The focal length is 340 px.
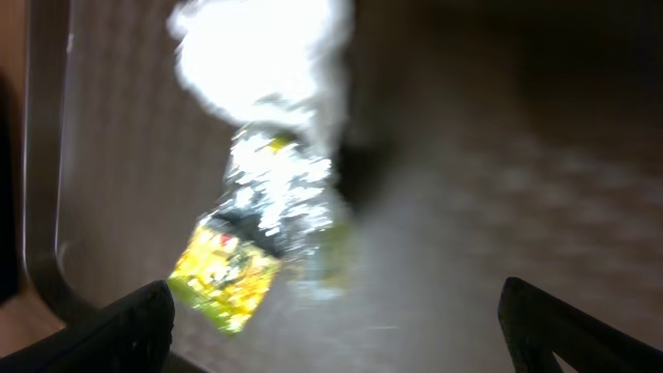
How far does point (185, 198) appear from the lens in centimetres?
20.3

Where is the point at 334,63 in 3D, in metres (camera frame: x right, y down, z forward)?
(0.003, -0.055, 0.153)

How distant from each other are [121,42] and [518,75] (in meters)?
0.205

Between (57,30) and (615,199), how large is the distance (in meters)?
0.305

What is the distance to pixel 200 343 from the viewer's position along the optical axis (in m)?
0.231

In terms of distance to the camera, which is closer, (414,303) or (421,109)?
(421,109)

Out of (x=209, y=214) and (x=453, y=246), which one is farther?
(x=209, y=214)

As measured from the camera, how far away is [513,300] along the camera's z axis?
89 millimetres

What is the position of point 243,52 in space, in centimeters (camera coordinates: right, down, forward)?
(-3.8, -5.9, 15.0)

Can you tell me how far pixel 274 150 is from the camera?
0.158 m

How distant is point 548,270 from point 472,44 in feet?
0.363

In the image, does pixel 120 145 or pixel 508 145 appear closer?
pixel 508 145

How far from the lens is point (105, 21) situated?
0.187 meters

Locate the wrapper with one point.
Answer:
[259, 211]

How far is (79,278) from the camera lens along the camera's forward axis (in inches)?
9.71

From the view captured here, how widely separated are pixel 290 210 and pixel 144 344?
0.090 meters

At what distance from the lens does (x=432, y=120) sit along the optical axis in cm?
15.5

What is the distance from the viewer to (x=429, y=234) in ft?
0.554
